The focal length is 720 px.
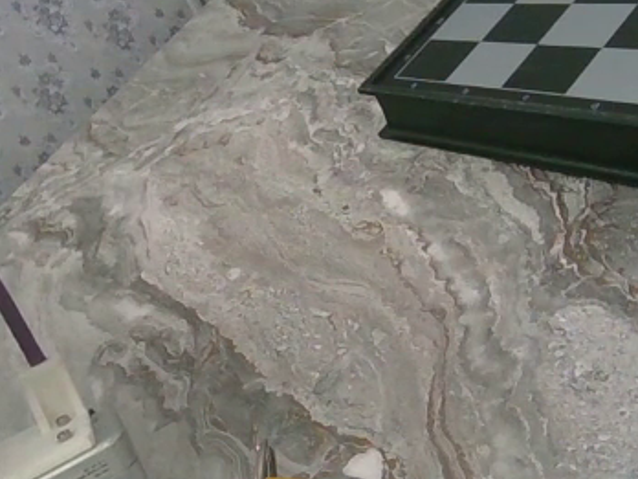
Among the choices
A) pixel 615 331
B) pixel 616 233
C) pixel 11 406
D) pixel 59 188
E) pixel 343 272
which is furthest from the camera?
pixel 59 188

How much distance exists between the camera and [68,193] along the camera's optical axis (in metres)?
0.656

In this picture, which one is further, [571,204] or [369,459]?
[571,204]

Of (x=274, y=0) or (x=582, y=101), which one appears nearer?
(x=582, y=101)

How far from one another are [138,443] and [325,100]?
0.306 meters

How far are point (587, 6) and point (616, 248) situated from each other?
0.535ft

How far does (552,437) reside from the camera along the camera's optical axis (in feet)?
1.018

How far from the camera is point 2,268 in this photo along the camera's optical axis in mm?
611

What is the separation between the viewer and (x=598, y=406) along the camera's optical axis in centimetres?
31.2

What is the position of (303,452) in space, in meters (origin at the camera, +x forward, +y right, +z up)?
(0.354, -0.008, -0.105)

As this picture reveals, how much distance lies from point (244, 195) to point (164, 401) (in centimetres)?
17.5

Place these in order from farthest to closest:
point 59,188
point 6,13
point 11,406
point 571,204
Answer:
point 6,13, point 59,188, point 11,406, point 571,204

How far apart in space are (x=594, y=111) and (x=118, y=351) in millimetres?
319

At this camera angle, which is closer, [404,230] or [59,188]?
[404,230]

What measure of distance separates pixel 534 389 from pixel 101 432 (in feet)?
0.622

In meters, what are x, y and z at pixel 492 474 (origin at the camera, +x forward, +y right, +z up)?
(0.309, 0.073, -0.100)

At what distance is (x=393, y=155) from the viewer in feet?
1.605

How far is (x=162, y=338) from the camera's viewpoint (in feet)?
1.500

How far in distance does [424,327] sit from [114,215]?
1.043 feet

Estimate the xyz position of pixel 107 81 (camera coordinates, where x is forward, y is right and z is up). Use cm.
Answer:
(82.8, -25.0, 18.6)

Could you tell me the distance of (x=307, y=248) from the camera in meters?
0.460

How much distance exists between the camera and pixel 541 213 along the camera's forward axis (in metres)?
0.400

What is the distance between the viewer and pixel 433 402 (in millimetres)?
345
